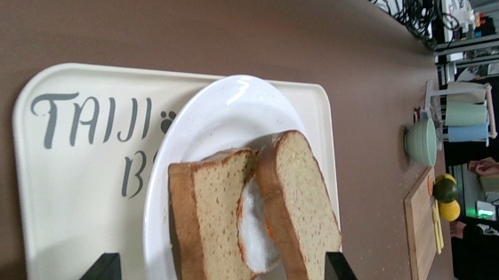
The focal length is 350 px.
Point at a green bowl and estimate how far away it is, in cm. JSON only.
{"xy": [419, 138], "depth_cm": 82.0}
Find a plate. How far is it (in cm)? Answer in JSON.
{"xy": [239, 108], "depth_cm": 29.9}
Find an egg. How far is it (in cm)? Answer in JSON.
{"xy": [259, 250], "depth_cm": 28.7}
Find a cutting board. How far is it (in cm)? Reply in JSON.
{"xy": [419, 201], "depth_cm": 88.0}
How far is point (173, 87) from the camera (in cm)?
26.9
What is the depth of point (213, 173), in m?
0.25
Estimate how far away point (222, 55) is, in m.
0.32
